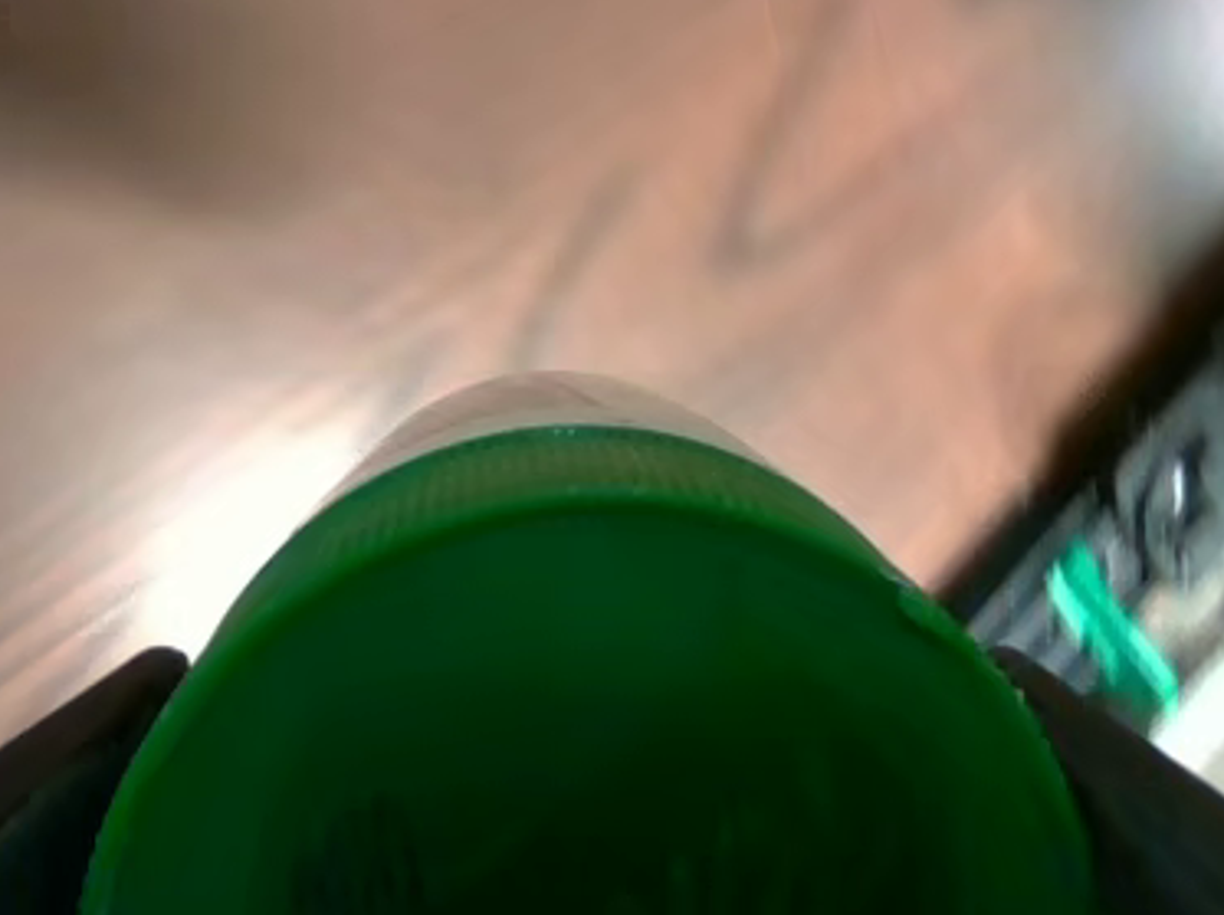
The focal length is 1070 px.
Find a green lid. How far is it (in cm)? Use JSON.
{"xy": [579, 690], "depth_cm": 7.3}
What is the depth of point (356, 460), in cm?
31.8
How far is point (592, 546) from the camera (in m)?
0.071
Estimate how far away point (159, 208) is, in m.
0.295
